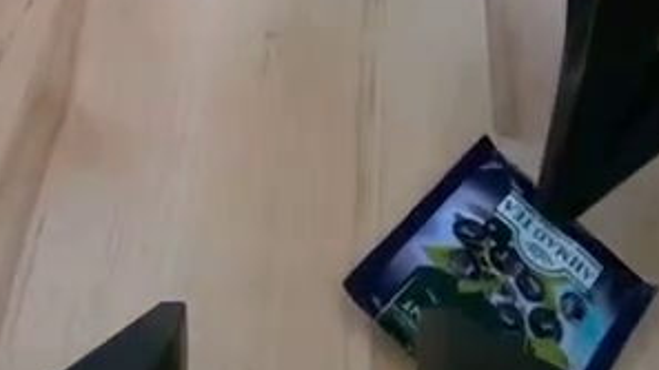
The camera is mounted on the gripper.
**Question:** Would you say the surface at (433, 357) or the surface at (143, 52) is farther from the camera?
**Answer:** surface at (143, 52)

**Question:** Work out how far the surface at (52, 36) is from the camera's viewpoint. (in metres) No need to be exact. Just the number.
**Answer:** 0.18

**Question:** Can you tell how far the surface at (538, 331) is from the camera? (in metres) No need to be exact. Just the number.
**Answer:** 0.19

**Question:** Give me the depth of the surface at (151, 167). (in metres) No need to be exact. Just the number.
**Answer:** 0.17

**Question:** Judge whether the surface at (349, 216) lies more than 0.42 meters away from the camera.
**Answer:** no

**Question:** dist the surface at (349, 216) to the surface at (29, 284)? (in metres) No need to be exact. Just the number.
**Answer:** 0.08

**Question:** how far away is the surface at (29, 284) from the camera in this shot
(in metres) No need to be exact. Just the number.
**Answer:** 0.15

